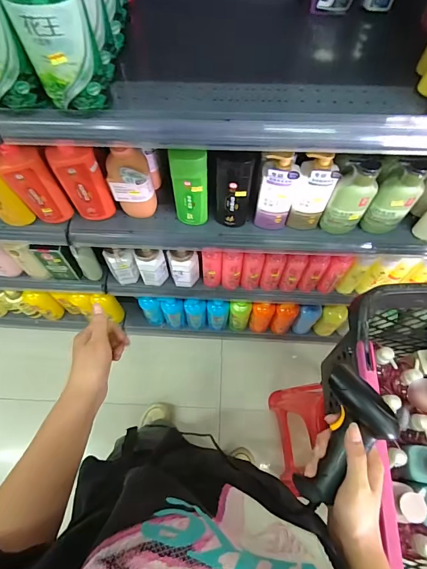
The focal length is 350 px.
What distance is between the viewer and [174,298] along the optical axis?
3.977ft

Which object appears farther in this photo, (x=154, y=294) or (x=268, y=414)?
(x=268, y=414)

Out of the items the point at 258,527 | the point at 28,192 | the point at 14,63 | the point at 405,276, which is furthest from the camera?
the point at 405,276

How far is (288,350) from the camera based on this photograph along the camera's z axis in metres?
1.445

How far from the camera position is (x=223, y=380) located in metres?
1.446

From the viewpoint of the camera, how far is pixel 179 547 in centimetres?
27.1

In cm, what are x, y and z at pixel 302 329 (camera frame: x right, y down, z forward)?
(34.4, 17.6, 136.5)

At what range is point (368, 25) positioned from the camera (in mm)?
652

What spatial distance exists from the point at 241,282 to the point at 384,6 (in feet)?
2.300

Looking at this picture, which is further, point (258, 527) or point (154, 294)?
point (154, 294)

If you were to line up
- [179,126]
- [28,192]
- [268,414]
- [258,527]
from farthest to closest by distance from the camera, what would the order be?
1. [268,414]
2. [28,192]
3. [179,126]
4. [258,527]

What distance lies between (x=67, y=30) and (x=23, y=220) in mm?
509

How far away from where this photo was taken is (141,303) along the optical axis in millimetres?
1244

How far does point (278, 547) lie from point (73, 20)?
0.606 metres

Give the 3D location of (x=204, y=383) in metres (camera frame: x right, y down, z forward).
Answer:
(-0.036, 0.410, 1.457)

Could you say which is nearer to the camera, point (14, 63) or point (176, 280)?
point (14, 63)

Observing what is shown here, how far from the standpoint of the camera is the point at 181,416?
137.8cm

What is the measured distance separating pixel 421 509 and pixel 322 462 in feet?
1.538

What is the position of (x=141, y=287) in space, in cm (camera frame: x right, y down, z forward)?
(-24.1, 1.0, 116.7)

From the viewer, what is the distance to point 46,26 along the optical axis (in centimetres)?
40.9

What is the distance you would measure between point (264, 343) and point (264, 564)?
1183mm

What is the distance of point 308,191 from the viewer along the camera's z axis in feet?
2.358

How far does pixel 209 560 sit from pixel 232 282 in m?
0.835
